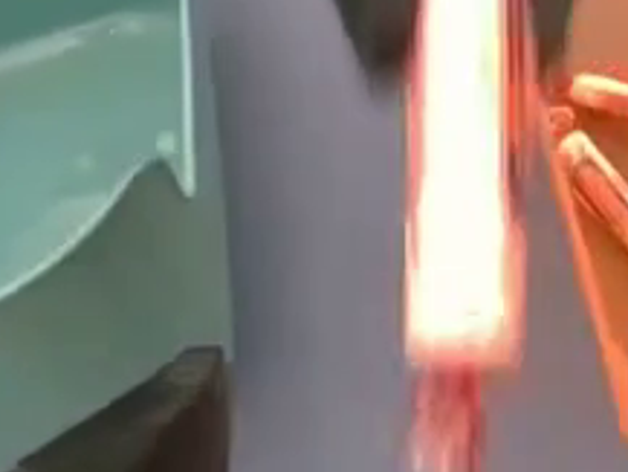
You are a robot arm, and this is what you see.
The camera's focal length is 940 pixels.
Need to know if the point at [114, 154] is further from the camera than the point at [594, 169]. -> yes
distance from the point at [186, 186] to the point at [548, 406]? Roughly is fine. -> 127 millimeters
How far does the point at [473, 47] lie from the point of view of this shot? Roughly is fine. -> 98 millimeters
the point at [374, 253] further than 700 millimeters from cam -> no
When you look at this photo, can you tell me which of the two, the point at [548, 406] or the point at [308, 125], is positioned farther away from the camera that took it? -> the point at [308, 125]
Give the depth of the point at [186, 186] relative to the camera. Roughly is fine. -> 259 millimeters
distance from the point at [308, 125] to the point at [374, 253]? Roughly is fine. -> 76 millimeters
What distance separates the point at [473, 47] from the point at [594, 169]? Roughly is fine. -> 231 millimeters
